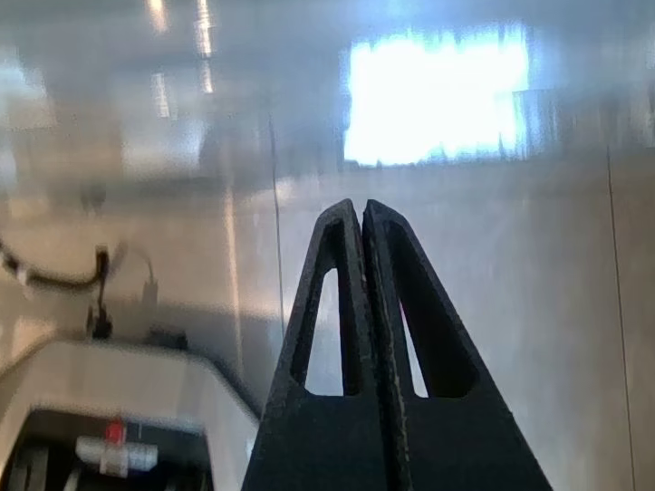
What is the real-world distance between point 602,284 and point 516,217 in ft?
0.628

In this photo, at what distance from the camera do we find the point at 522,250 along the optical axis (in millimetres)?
1079

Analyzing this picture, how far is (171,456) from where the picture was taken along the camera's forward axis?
858 mm

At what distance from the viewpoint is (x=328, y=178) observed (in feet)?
3.567

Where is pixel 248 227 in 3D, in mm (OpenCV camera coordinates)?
(-154, -34, 1117)

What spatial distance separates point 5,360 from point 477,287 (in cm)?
92.0

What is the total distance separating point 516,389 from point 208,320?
58.0cm

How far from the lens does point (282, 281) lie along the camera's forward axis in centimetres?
110.2

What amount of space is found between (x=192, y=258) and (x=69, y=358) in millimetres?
322

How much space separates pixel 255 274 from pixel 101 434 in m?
0.391

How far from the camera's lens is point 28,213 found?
1.140m

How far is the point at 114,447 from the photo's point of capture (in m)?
0.857

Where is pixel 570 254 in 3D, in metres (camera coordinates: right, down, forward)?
(0.437, 0.015, 1.072)

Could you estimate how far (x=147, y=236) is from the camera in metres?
1.127

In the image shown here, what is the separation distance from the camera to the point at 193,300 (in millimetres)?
1116

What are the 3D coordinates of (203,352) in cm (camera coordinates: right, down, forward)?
(-23.8, 20.3, 110.6)

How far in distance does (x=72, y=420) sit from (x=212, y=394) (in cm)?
21.5

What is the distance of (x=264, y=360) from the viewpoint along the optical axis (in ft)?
3.572
